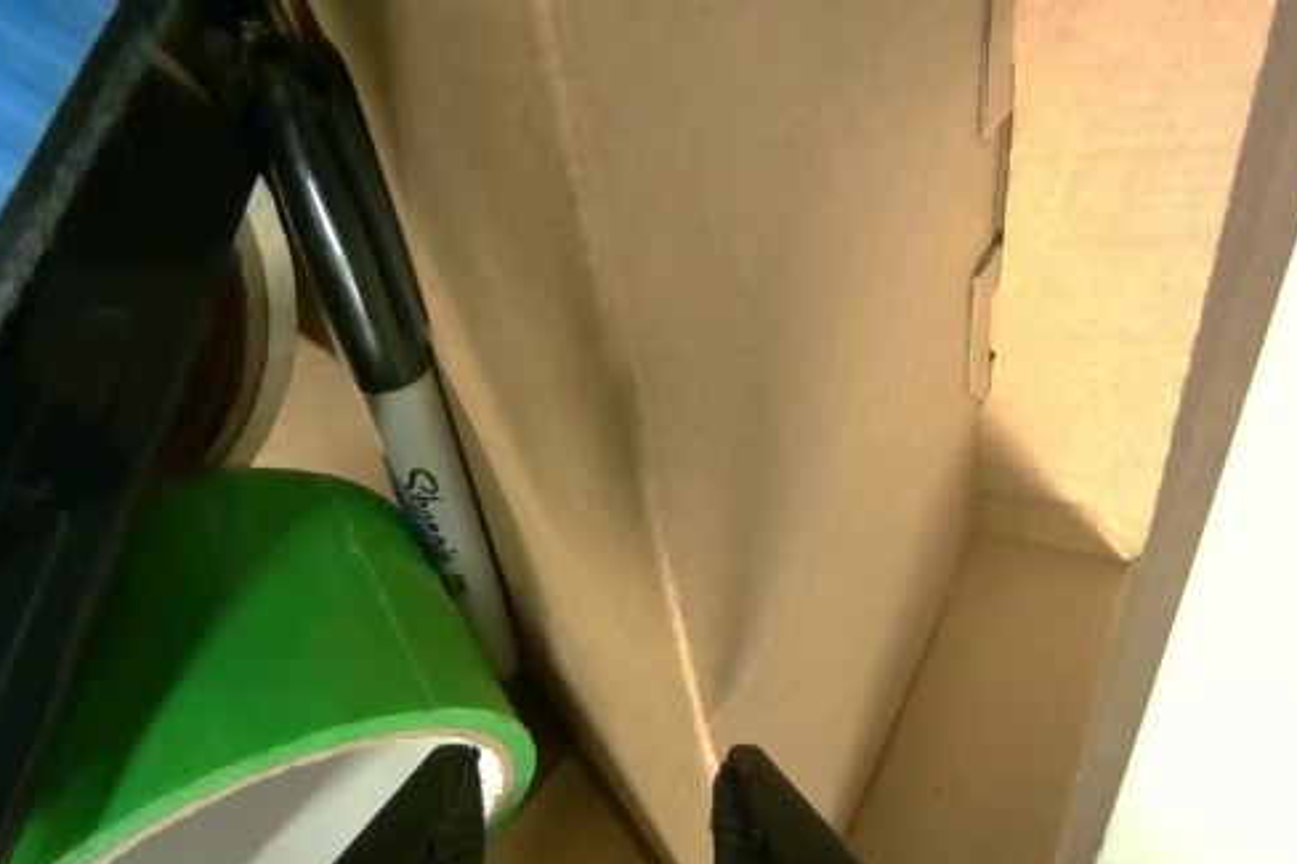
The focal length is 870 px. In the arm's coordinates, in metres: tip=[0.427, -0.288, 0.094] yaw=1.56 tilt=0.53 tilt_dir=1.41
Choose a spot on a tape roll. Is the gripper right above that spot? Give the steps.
Tape roll: pixel (280, 676)
Spot straight below the gripper: (420, 519)
Gap right in the image ~ -0.028 m
Gap up in the image ~ 0.000 m
Image right, in the arm's axes = (cos(yaw), sin(yaw)) = (cos(1.56), sin(1.56)) = (0.011, 1.000)
Image up, in the arm's axes = (-sin(yaw), cos(yaw)) = (-1.000, 0.011)
Move = gap right * image right + gap up * image up = -0.028 * (0.011, 1.000) + 0.000 * (-1.000, 0.011) = (0.000, -0.028) m
Target = tip + move = (0.427, -0.288) + (0.000, -0.028) = (0.427, -0.316) m
Distance to move = sqrt(0.000**2 + (-0.028)**2) = 0.028 m
Lined up (within 0.02 m)? 0.028 >= 0.02, so no
